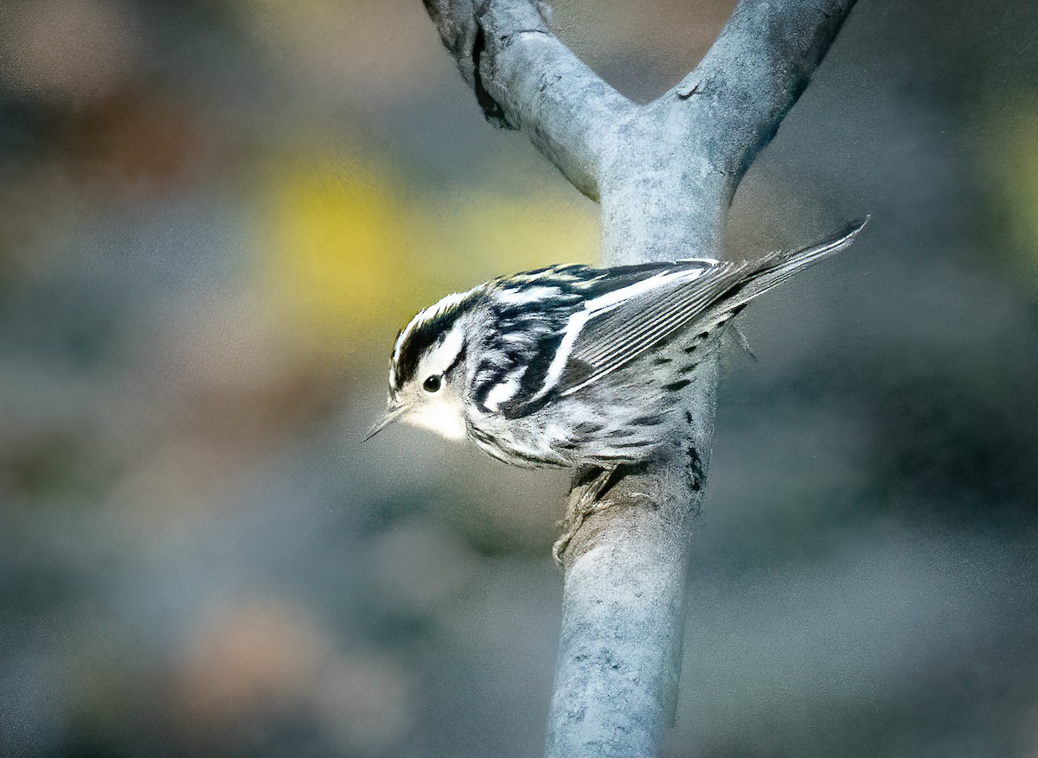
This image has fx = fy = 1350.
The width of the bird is 2.1 inches.
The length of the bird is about 4.6 inches.
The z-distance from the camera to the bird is 11.3 inches.
